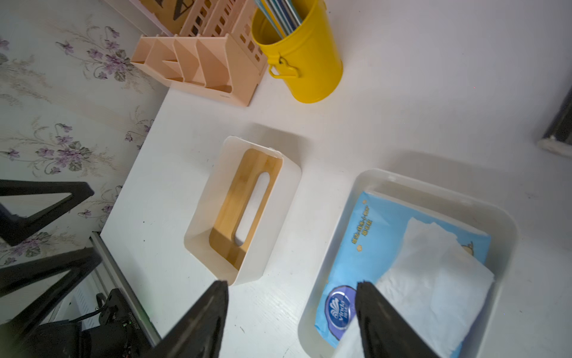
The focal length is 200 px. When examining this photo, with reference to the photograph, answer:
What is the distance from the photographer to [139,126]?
0.560m

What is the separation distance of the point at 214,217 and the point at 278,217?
0.130m

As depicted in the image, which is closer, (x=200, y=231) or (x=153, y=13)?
(x=200, y=231)

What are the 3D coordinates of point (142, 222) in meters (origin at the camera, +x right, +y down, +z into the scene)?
(-0.331, 0.095, 0.456)

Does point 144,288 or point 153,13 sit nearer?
point 153,13

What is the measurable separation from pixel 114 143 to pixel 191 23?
0.356 meters

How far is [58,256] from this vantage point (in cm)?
13.8

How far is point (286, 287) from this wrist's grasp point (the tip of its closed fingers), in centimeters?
19.7

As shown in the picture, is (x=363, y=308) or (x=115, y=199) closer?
(x=363, y=308)

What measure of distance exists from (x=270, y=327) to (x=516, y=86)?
1.273ft

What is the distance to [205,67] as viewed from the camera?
14.87 inches

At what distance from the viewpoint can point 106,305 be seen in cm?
42.3

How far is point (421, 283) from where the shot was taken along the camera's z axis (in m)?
0.146

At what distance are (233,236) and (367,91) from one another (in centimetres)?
29.1

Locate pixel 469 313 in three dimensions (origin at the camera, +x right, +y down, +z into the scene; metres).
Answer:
(0.128, 0.090, 0.141)

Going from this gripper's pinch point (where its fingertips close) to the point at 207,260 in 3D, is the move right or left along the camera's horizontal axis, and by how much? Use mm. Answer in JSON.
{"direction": "left", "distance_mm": 117}

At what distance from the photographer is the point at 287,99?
350mm

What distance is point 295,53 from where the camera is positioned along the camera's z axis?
0.238 metres

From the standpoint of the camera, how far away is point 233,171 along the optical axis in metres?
0.349

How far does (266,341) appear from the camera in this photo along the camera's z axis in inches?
10.52

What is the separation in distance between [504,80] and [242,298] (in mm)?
411

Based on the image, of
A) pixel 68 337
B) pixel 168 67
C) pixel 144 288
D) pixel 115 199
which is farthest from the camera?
pixel 115 199

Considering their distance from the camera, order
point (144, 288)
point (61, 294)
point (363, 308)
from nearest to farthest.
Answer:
point (363, 308) < point (61, 294) < point (144, 288)

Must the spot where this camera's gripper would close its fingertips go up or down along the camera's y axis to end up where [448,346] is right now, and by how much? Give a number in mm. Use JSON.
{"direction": "down", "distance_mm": 59}

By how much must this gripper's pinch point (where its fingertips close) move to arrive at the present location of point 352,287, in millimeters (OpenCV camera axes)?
(57, 41, 85)

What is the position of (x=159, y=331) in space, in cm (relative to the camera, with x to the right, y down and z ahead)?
(-22.8, 25.5, 35.5)

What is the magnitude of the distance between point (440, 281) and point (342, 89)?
0.254m
